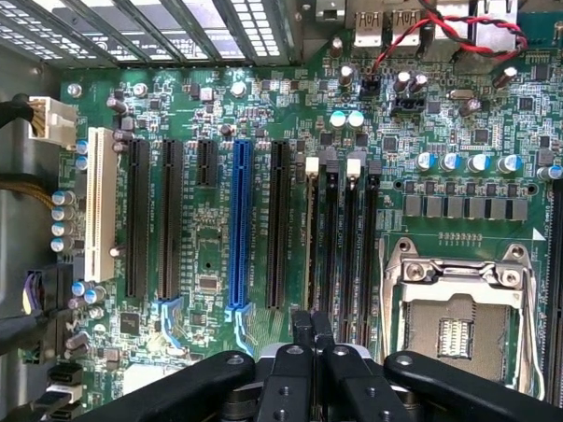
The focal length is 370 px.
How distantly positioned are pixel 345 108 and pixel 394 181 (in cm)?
4.6

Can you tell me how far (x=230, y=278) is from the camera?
196 millimetres

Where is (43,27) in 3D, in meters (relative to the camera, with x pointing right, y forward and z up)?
(-0.109, 0.167, 0.084)

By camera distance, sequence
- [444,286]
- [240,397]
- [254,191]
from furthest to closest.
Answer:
1. [254,191]
2. [444,286]
3. [240,397]

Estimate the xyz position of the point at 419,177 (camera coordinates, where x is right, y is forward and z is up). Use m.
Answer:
(0.072, 0.192, 0.017)

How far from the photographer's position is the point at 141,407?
0.080 m

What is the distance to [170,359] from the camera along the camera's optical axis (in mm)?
211

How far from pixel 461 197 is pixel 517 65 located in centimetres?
7.3

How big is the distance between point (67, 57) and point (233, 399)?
0.200 metres

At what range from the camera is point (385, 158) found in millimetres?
194

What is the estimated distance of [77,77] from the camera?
21.6 centimetres

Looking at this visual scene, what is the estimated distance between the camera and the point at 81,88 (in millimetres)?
216

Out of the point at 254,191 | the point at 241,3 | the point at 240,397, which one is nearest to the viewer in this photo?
the point at 240,397

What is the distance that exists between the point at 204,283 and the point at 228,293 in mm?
15

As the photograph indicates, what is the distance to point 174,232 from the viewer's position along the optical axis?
0.205m

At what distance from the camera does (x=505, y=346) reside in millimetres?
184

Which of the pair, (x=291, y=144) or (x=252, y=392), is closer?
(x=252, y=392)

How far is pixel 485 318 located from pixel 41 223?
0.250m

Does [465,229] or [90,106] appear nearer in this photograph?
[465,229]

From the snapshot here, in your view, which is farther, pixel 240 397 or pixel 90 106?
pixel 90 106

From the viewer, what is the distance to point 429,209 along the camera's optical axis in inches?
7.32

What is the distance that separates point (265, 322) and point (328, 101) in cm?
12.6

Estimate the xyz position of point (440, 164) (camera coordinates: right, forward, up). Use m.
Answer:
(0.082, 0.189, 0.024)
